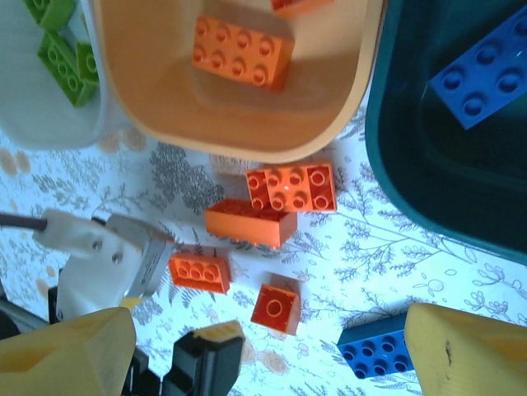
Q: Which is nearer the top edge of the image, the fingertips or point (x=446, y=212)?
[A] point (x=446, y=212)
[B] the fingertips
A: [A] point (x=446, y=212)
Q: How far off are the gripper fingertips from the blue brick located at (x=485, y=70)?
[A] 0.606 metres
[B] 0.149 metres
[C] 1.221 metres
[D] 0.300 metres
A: [B] 0.149 metres
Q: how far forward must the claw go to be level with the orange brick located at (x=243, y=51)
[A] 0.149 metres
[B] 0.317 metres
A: [A] 0.149 metres
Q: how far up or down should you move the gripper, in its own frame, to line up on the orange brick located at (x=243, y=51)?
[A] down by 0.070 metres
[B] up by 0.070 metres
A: [B] up by 0.070 metres
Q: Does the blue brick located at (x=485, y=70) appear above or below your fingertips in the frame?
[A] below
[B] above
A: [B] above
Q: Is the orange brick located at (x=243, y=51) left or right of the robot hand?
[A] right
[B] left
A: [B] left
